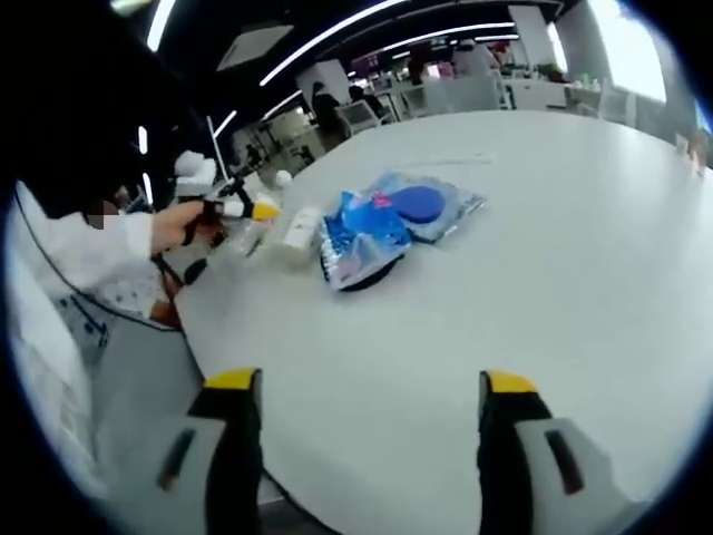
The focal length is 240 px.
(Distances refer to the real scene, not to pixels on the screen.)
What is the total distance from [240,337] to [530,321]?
35.8cm

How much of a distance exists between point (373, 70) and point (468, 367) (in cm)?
383.4

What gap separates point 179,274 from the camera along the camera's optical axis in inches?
58.58

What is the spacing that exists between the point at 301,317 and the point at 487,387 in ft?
0.774

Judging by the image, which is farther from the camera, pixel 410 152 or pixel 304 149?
pixel 304 149

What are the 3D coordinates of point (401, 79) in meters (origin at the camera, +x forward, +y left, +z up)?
(2.828, -0.559, 3.093)

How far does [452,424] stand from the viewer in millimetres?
136

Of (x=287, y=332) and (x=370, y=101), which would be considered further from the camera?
(x=370, y=101)

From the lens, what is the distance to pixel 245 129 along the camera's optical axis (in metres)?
4.270

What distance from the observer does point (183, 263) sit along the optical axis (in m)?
1.480

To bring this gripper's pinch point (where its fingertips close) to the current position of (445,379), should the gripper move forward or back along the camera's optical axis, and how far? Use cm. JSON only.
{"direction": "forward", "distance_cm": 3.7}

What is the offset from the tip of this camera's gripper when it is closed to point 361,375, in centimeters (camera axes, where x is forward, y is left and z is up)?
(6.8, 1.6, -3.9)

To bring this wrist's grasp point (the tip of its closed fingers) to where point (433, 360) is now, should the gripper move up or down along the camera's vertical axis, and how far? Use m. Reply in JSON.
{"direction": "down", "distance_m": 0.020}

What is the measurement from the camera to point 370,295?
0.260 metres

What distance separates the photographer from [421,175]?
43.2cm

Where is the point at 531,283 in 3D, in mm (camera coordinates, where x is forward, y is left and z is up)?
(186, -160, -13)

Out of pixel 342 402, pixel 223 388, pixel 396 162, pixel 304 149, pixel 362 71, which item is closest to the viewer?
pixel 223 388

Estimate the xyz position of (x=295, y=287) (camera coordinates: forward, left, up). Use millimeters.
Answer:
(326, 103, -24)

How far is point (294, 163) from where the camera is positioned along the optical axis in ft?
14.885

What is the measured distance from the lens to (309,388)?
203 millimetres

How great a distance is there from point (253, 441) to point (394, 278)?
22.2 cm

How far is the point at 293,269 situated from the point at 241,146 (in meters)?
5.791

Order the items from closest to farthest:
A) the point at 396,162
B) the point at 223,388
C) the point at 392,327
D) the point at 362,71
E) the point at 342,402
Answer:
the point at 223,388 < the point at 342,402 < the point at 392,327 < the point at 396,162 < the point at 362,71

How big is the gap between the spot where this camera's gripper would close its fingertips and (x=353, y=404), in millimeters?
81

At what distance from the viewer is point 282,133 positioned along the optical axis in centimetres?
451.9

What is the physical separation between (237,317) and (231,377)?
28.2 cm
